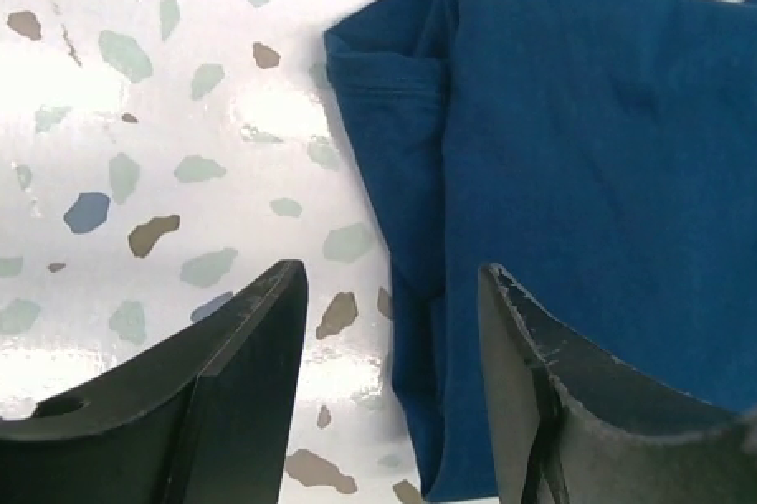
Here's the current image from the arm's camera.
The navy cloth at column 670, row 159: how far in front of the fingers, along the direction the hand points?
9.2 cm

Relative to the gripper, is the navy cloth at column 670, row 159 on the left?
no

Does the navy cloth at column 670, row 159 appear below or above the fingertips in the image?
above

